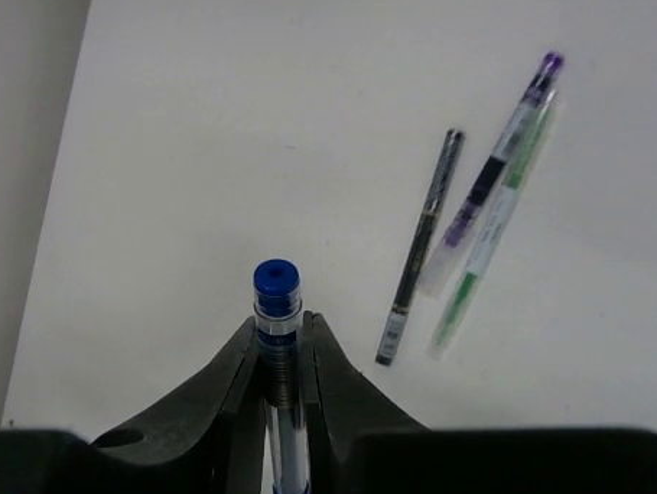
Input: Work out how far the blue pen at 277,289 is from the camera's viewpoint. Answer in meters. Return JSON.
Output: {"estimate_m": 0.112}
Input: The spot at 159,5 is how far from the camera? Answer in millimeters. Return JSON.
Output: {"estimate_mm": 559}
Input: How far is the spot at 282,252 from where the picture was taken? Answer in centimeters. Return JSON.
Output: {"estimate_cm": 40.7}
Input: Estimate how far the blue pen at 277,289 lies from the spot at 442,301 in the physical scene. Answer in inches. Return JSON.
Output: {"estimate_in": 8.8}
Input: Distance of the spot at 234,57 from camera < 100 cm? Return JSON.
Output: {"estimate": true}
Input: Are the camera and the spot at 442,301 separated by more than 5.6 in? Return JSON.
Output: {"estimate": true}
